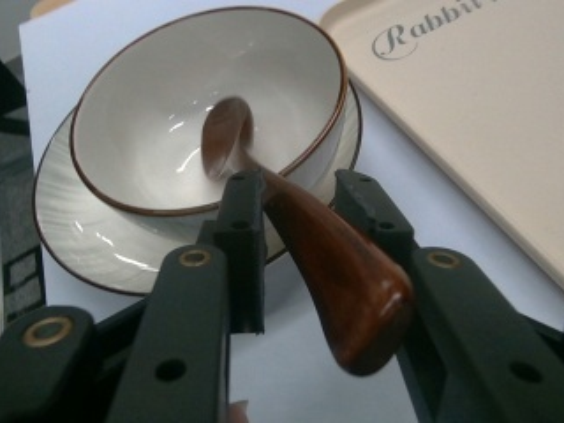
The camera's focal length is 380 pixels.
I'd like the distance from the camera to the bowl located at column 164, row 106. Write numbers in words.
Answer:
twenty centimetres
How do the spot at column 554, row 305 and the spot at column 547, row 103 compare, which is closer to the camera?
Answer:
the spot at column 554, row 305
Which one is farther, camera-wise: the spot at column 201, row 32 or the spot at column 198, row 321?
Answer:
the spot at column 201, row 32
